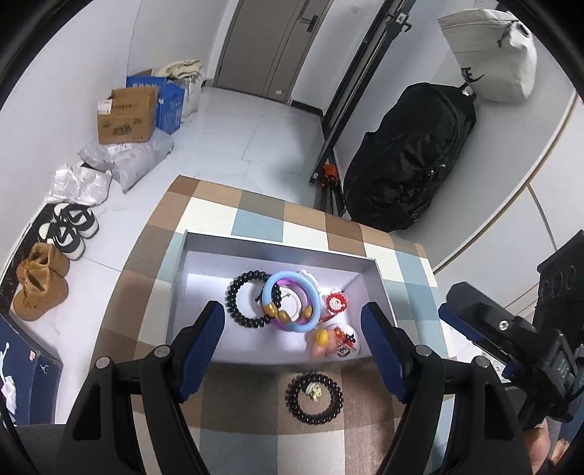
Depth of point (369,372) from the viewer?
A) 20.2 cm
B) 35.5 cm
A
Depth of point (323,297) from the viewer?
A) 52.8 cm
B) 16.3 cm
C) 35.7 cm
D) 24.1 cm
D
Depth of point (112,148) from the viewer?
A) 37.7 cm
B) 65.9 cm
B
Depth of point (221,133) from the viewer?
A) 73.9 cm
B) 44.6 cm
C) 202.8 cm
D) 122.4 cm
D
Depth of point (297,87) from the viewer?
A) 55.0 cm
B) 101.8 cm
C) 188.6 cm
C
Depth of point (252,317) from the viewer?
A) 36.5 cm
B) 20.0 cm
B
